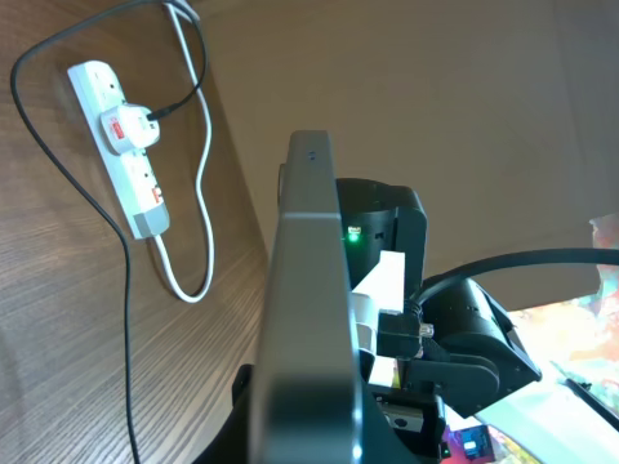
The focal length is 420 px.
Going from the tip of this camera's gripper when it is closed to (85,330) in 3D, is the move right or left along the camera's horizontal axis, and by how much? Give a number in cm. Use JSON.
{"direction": "left", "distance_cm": 20.8}

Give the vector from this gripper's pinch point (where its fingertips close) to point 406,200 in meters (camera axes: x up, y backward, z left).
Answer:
(0.052, -0.143, -0.057)

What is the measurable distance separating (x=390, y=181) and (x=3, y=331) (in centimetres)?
68.9

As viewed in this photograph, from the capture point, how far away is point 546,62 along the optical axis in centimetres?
74.9

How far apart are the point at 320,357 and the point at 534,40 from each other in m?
0.87

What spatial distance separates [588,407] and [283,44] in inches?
29.64

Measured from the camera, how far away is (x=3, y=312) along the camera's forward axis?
0.32 meters

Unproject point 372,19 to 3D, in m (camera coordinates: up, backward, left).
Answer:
(0.393, -0.773, -0.116)

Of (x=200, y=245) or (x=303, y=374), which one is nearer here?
(x=303, y=374)

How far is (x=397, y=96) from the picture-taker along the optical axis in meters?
0.80

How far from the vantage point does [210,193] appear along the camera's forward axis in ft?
2.34

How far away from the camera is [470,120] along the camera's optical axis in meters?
0.79

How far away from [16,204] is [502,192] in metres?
0.79

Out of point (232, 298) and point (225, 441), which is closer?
point (225, 441)

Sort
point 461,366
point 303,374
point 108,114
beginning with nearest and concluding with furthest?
1. point 303,374
2. point 461,366
3. point 108,114

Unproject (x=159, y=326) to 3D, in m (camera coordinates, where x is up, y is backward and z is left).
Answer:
(-0.113, -0.495, 0.179)

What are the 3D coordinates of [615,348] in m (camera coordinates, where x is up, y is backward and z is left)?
(-0.676, -2.404, -1.773)

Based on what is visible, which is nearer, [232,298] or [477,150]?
[232,298]

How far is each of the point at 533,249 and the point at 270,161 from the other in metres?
0.57

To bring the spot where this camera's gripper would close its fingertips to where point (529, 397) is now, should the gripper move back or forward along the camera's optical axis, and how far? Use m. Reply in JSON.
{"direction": "forward", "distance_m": 0.168}

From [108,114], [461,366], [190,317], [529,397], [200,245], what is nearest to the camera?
[461,366]

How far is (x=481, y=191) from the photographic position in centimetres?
82.5

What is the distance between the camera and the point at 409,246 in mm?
235

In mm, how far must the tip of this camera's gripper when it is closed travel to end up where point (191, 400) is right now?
489

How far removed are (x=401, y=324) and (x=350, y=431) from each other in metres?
0.10

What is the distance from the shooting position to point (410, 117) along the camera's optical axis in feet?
2.65

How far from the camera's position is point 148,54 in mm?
618
